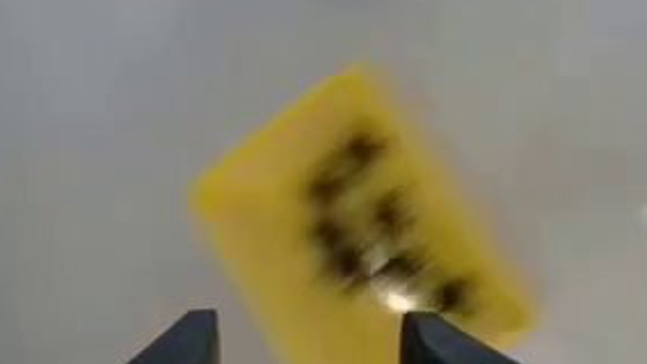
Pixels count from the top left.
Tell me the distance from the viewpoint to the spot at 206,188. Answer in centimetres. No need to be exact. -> 39
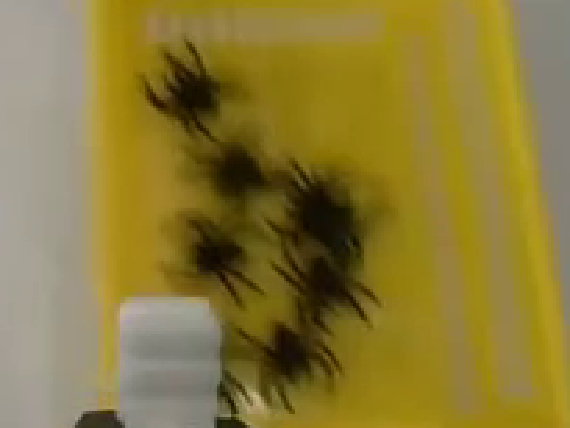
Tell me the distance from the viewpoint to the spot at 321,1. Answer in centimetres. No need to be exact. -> 29
